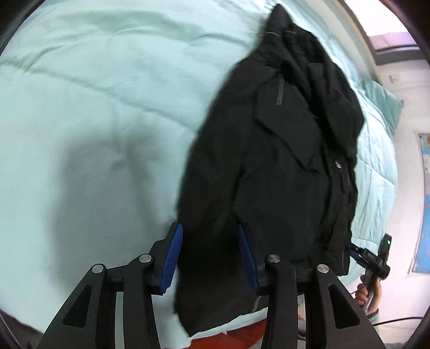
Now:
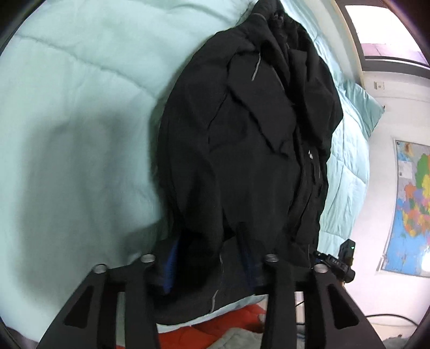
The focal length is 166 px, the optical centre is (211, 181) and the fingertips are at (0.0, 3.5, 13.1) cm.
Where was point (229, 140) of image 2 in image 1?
[264, 165]
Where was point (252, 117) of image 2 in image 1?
[282, 142]
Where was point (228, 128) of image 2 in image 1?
[261, 155]
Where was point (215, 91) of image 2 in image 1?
[245, 124]
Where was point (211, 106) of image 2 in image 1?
[245, 138]
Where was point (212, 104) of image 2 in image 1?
[245, 136]
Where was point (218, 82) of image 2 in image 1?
[247, 115]
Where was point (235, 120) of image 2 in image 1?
[267, 146]
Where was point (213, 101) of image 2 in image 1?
[245, 133]
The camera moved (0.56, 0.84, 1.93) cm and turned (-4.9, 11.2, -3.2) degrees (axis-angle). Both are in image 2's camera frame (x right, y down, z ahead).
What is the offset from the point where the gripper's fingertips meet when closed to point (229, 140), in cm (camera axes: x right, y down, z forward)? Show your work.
Same point in image 1: (264, 165)
Lens distortion: small
With the camera's turn undone = (264, 165) rotated by (4.9, -11.2, 3.2) degrees = (231, 153)
Parallax in y = 153 − 140 = 13 px
Pixels from centre = 153 − 181 = -28 px
Depth = (focal length × move down − pixels from centre × move ahead) ÷ parallax = (166 × 0.84 − (-28) × 1.93) ÷ 13 = (139.44 − (-54.04)) ÷ 13 = 193.48 ÷ 13 = 14.9 cm
Right of the camera = (x − centre x) × depth ÷ focal length = (229 − 211) × 14.9 ÷ 166 = 1.6 cm
Down from the camera = (y − centre y) × depth ÷ focal length = (140 − 181) × 14.9 ÷ 166 = -3.7 cm
From the fingertips = (right, down, depth) − fingertips = (1.6, -3.7, 14.9) − (0.0, 3.5, 13.1) = (1.6, -7.2, 1.8) cm
Would the fingertips close on that exact spot? no
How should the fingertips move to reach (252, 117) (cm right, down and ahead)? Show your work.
Same point in image 1: (282, 142)
Lens distortion: too large to triangulate
Estimated depth ≈ 15.6 cm
Right of the camera ≈ 4.1 cm
Down from the camera ≈ -6.4 cm
From the fingertips = (right, down, depth) − fingertips = (4.1, -6.4, 15.6) − (0.0, 3.5, 13.1) = (4.1, -9.9, 2.5) cm
Would the fingertips close on that exact spot? no
